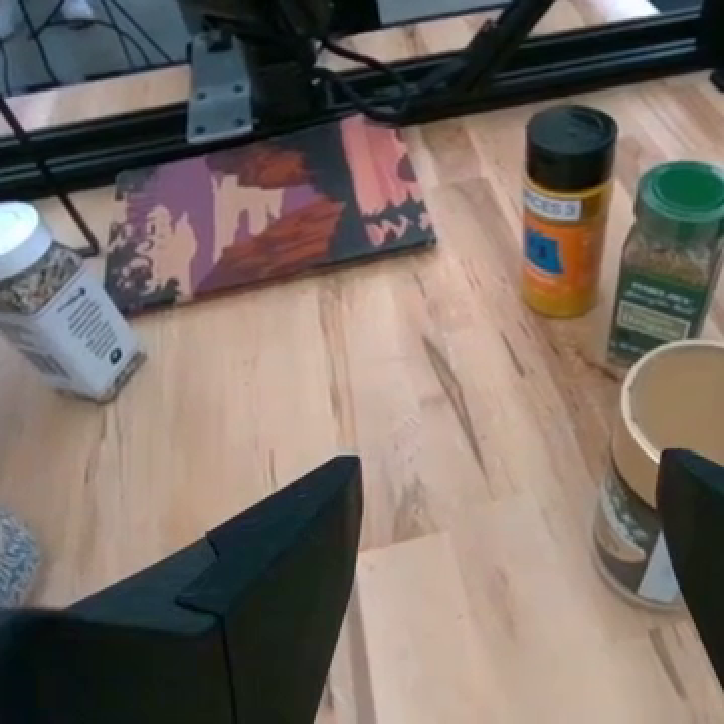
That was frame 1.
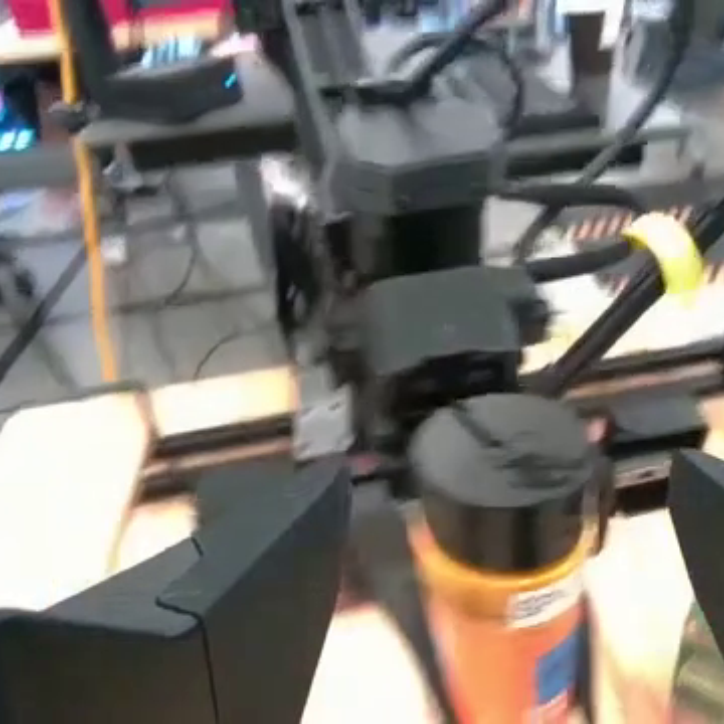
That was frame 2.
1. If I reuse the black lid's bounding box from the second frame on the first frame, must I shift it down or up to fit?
Up
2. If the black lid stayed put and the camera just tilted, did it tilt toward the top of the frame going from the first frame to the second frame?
Yes
